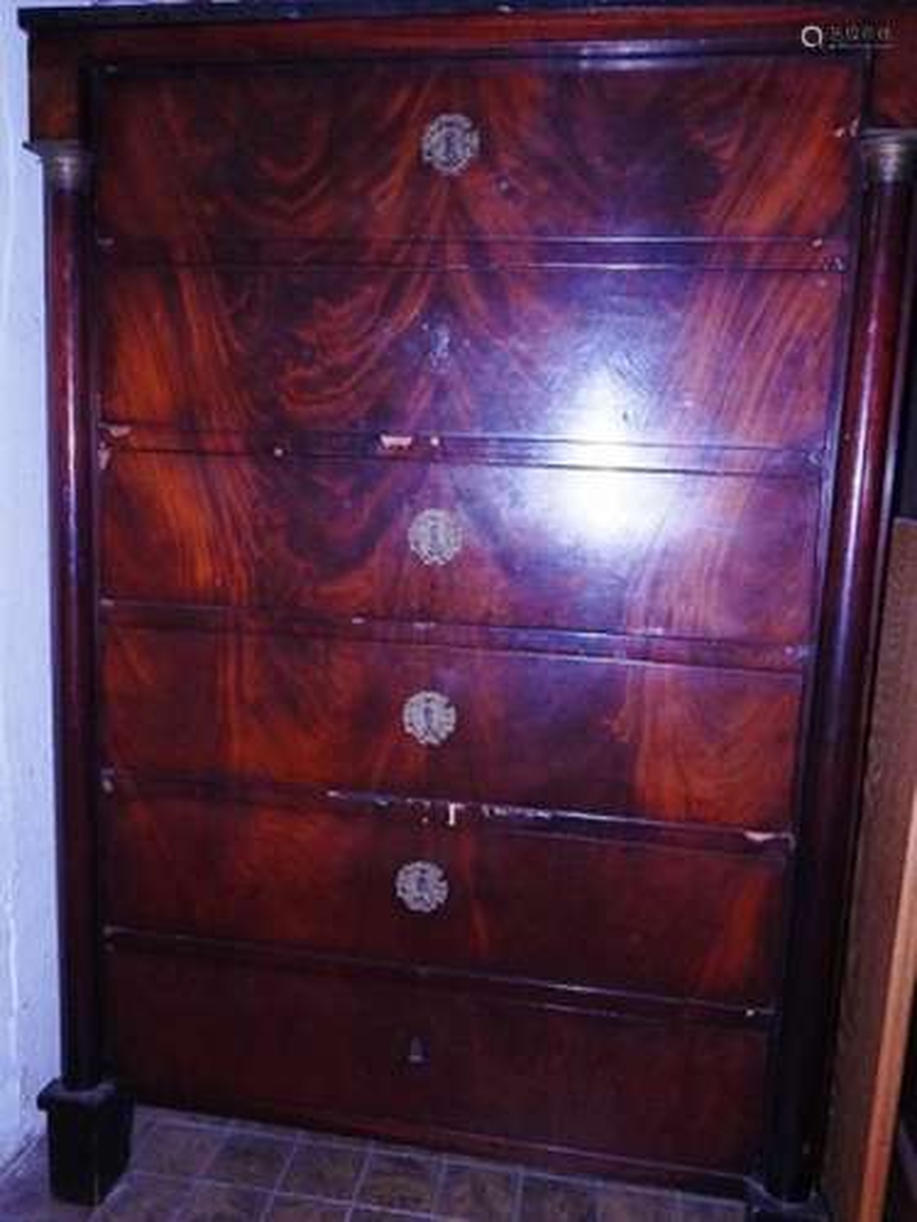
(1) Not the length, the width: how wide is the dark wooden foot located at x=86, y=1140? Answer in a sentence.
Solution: The width across the dark wooden foot located at x=86, y=1140 works out to 0.10 m.
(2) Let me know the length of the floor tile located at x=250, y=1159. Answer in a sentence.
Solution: A ruler laid along the floor tile located at x=250, y=1159 would read about 0.11 m.
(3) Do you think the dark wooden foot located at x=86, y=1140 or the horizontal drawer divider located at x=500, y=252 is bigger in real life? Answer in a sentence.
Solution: In the comparison of the dark wooden foot located at x=86, y=1140 and the horizontal drawer divider located at x=500, y=252, the larger is the horizontal drawer divider.
